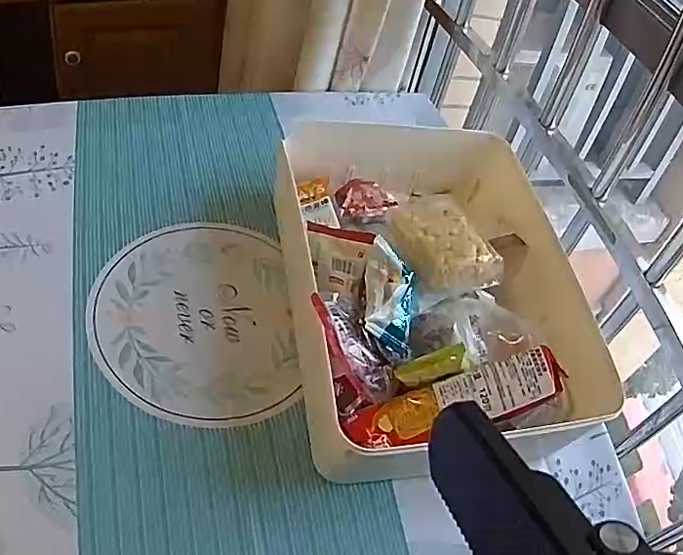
Which has more distance from the camera: the surface at 219,496 or the surface at 678,299? Answer: The surface at 678,299.
For the surface at 480,139 and the surface at 550,369, which is farther from the camera? Answer: I'd go with the surface at 480,139.
the surface at 470,0 further from lens than the surface at 155,380 Answer: Yes
